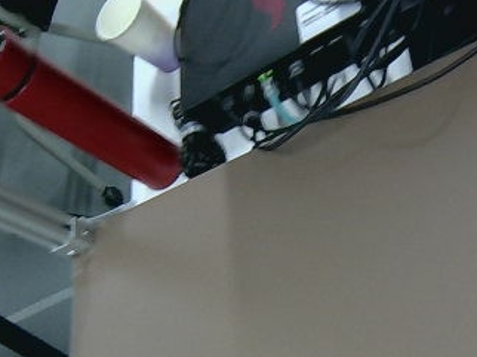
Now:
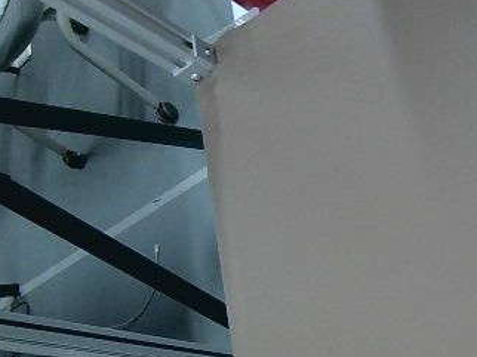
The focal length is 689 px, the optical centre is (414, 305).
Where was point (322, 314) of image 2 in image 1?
out of view
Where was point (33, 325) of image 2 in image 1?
out of view
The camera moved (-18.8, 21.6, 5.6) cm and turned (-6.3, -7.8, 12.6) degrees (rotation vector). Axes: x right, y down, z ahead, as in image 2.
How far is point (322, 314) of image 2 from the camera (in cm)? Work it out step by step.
Match in image 1: out of view, so can't triangulate
Depth by eye ≈ 55.6 cm
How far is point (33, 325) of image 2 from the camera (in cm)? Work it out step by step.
Match in image 1: out of view, so can't triangulate
Depth by eye ≈ 106.3 cm
